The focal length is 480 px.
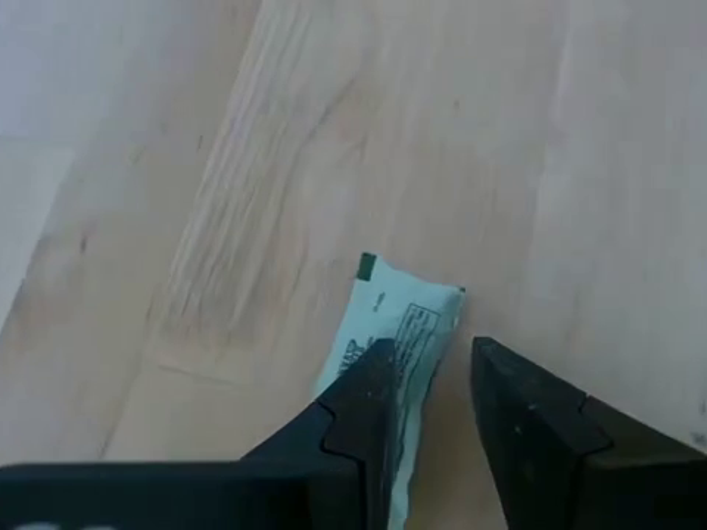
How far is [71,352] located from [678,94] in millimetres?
164

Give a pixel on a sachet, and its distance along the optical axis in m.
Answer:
(410,314), 0.108 m

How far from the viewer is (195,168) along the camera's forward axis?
0.134m

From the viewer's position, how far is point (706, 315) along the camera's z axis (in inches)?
3.69

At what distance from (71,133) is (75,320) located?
58 mm

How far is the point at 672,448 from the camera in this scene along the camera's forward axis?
5.6cm

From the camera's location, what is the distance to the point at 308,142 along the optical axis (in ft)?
0.420

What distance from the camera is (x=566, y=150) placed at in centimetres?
11.1

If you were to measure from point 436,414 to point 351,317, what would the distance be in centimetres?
2.9

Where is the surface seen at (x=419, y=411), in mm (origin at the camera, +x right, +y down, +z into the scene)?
(14, 31, 101)

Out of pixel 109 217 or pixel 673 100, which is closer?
pixel 673 100

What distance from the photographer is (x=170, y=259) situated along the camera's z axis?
128 mm

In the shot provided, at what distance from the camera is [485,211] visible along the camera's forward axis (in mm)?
111

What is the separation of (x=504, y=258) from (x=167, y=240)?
87 millimetres

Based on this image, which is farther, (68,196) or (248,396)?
(68,196)

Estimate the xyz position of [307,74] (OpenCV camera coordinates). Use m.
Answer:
(-0.013, -0.053, 0.134)

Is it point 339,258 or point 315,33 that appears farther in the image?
point 315,33

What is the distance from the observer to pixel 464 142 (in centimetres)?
11.7
